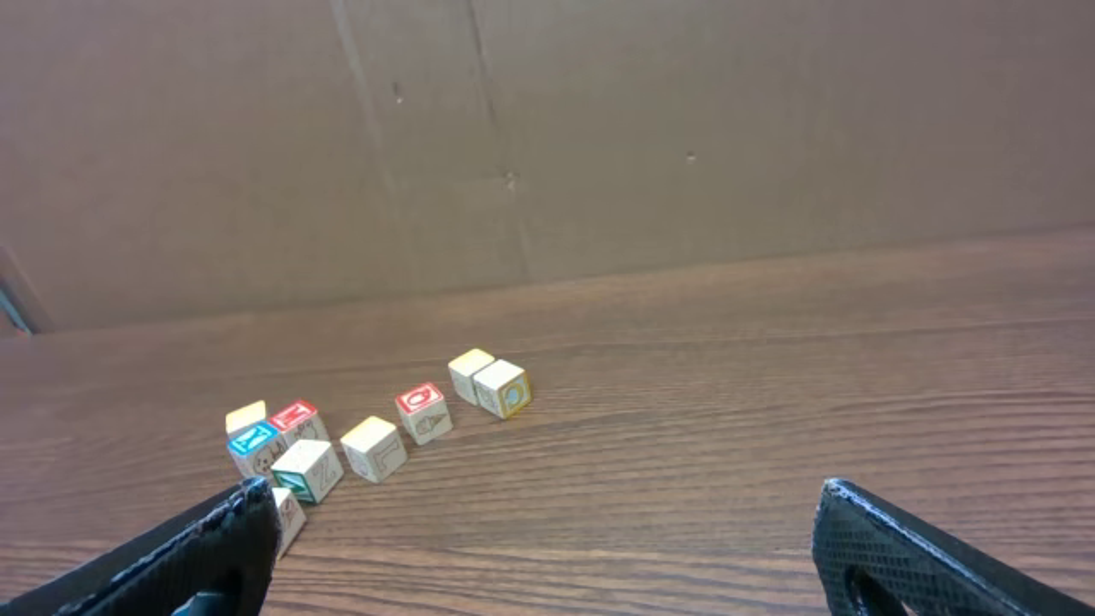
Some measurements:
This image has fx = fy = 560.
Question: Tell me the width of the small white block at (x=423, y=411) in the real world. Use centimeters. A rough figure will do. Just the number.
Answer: 3

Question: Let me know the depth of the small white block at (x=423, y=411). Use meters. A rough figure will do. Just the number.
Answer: 0.41

